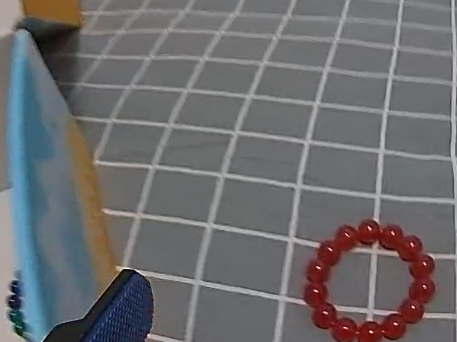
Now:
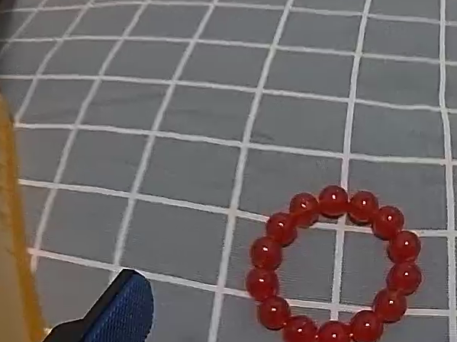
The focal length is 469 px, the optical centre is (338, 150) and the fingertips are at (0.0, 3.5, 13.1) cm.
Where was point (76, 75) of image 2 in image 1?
[148, 121]
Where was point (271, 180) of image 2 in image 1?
[320, 214]
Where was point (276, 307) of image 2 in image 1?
[326, 310]
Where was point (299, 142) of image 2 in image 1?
[341, 184]
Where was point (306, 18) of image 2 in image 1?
[342, 78]
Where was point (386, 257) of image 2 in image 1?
[409, 273]
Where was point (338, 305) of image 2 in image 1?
[373, 310]
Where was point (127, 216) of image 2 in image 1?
[205, 242]
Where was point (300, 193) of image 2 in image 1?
[343, 225]
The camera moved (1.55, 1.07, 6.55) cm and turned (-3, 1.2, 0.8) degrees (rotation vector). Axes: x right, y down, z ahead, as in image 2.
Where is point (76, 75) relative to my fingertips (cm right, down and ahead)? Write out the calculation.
Same point in image 1: (148, 121)
Lens distortion: too large to triangulate
Depth: about 25.6 cm
Right of the camera: about -16.2 cm
Down from the camera: about -4.7 cm
From the fingertips = (right, down, depth) - fingertips = (-16.2, -4.7, 25.6) - (0.0, 3.5, 13.1) = (-16.2, -8.2, 12.5) cm
Would the fingertips close on that exact spot? no
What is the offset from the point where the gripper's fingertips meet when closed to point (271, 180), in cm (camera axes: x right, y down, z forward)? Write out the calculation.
Same point in image 1: (320, 214)
Lens distortion: small
Without the rotation = (320, 214) rotated by (3, -1.2, -0.8) degrees = (311, 190)
Disparity in x = 311 - 271 = 40 px
Pixels from centre = 311 - 338 = -27 px
Depth = (focal length * move right - pixels from centre * move ahead) / disparity = (469 * 1.55 - (-27) * 6.55) / 40 = (726.95 - (-176.85)) / 40 = 903.8 / 40 = 22.6 cm
Right of the camera = (x - centre x) * depth / focal length = (271 - 338) * 22.6 / 469 = -3.2 cm
Down from the camera = (y - centre y) * depth / focal length = (180 - 150) * 22.6 / 469 = 1.4 cm
From the fingertips = (right, down, depth) - fingertips = (-3.2, 1.4, 22.6) - (0.0, 3.5, 13.1) = (-3.2, -2.1, 9.5) cm
Would the fingertips close on that exact spot? no
